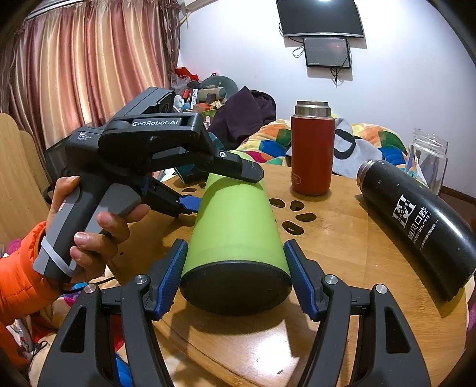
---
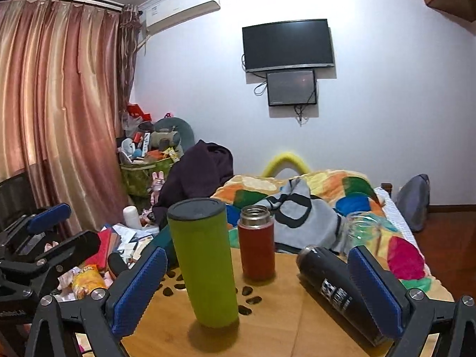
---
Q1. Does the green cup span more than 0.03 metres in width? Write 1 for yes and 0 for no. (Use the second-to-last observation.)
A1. 1

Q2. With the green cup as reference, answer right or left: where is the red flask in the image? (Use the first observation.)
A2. right

